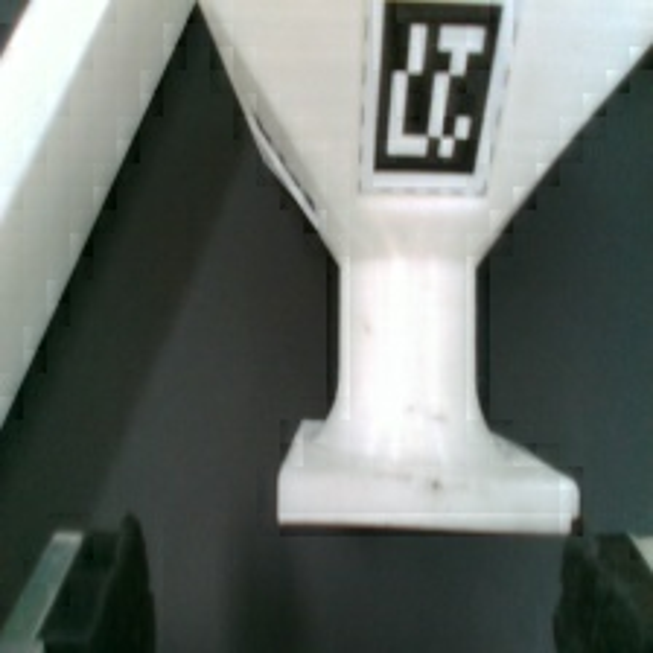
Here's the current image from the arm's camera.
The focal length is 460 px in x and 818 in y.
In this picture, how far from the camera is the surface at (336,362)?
14.4 centimetres.

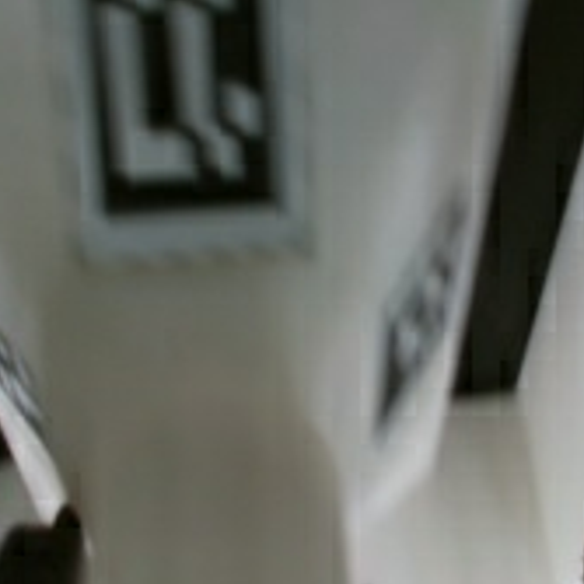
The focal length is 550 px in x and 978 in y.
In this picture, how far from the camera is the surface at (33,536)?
7.7 centimetres.

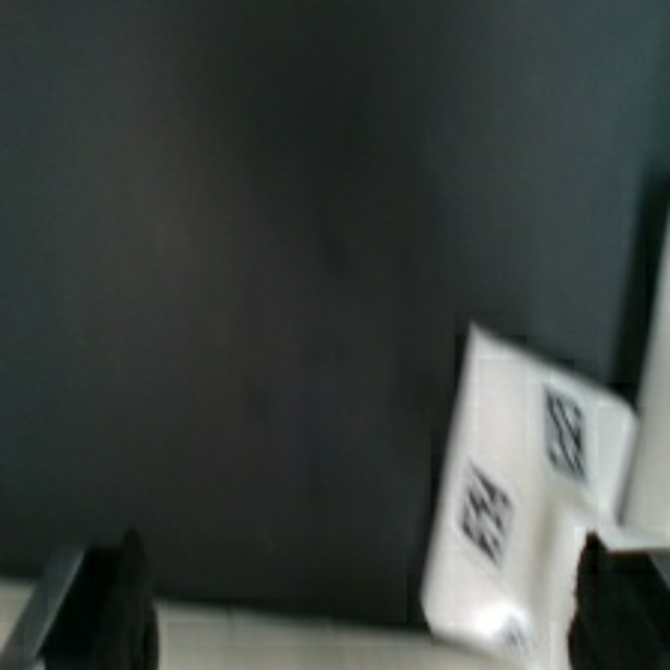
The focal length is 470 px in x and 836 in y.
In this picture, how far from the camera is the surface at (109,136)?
19.6 centimetres.

